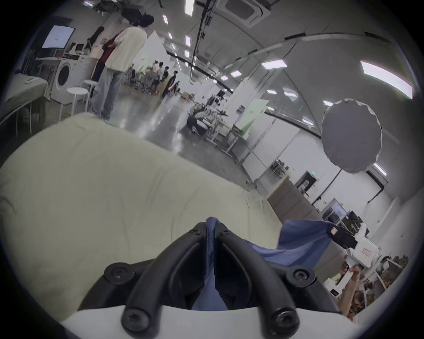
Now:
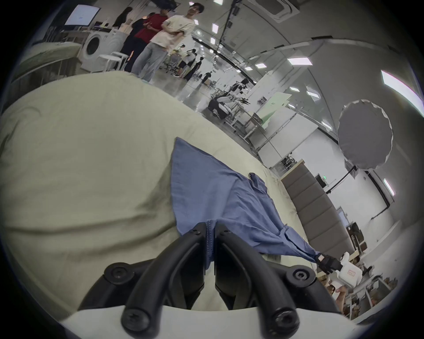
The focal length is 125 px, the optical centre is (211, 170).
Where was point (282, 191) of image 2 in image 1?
[268, 213]
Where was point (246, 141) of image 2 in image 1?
[228, 154]
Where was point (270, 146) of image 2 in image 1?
[253, 157]
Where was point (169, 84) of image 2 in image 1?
[143, 106]
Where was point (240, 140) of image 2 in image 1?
[222, 156]
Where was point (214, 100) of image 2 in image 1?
[192, 116]
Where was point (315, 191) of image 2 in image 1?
[303, 208]
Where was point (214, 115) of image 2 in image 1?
[193, 133]
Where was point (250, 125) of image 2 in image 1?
[231, 136]
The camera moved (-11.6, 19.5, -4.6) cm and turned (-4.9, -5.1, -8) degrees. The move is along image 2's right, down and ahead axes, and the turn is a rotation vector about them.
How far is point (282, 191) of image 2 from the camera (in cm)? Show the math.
Same point in image 1: (268, 213)
Lens distortion: too large to triangulate
Depth by eye: about 110.5 cm
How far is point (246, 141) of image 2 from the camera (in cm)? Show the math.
Same point in image 1: (228, 154)
Lens distortion: small
Corrected for the turn = (228, 154) rotated by (4.9, 5.1, 8) degrees = (243, 146)
Shift in y = 146 - 141 = 5 px, too small to triangulate
Depth by eye: about 388.1 cm
